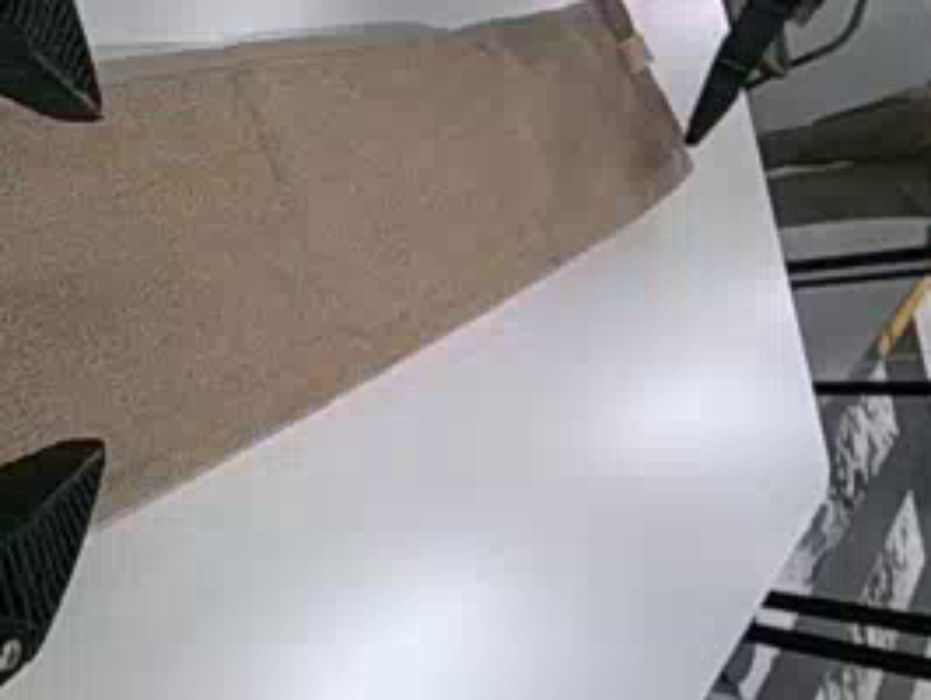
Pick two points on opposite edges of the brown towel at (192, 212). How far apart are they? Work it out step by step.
Physical size ≈ 17.4 cm
Edges: (153, 62), (253, 441)
Size in pixels = √((253 - 153)² + (441 - 62)²) = 392 px
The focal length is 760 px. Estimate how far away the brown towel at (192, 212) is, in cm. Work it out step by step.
Depth = focal length × physical size / size in pixels = 760 × 17.4 / 392 = 33.7 cm
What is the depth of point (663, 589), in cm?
58.4
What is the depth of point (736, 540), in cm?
68.3
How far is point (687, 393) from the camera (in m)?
0.652
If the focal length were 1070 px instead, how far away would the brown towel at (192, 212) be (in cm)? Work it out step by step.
Depth = focal length × physical size / size in pixels = 1070 × 17.4 / 392 = 47.5 cm
